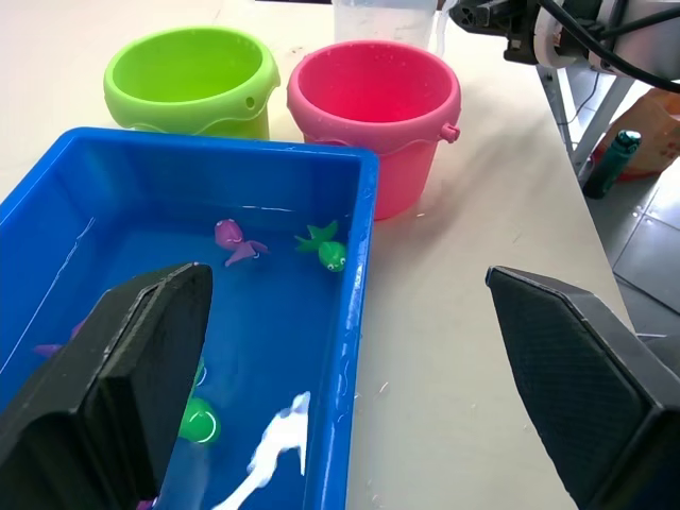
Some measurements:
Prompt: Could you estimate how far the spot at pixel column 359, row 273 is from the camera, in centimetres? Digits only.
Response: 19.2

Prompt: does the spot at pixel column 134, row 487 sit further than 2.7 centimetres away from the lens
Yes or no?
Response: yes

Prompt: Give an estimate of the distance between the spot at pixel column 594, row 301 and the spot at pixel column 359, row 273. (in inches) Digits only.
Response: 4.9

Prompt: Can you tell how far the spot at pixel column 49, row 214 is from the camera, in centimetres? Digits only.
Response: 23.2

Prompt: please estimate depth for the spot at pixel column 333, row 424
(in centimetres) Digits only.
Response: 14.8

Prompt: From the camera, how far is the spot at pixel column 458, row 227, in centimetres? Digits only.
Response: 30.6

